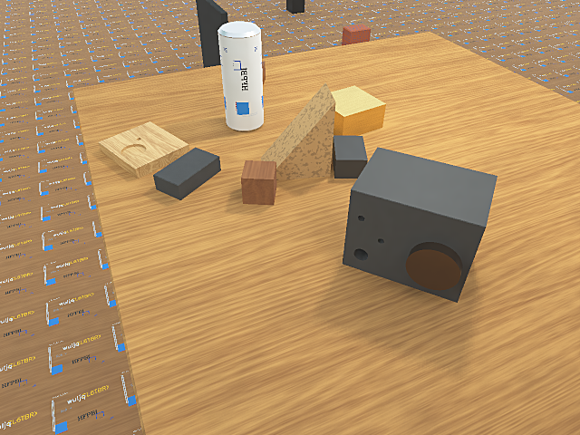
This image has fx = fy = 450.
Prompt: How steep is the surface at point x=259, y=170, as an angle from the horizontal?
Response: roughly 0 deg

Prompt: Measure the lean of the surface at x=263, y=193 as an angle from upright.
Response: roughly 0 deg

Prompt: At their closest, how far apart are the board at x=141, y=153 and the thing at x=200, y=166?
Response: roughly 2.1cm

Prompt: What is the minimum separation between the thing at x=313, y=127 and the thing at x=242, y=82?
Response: roughly 6.5cm

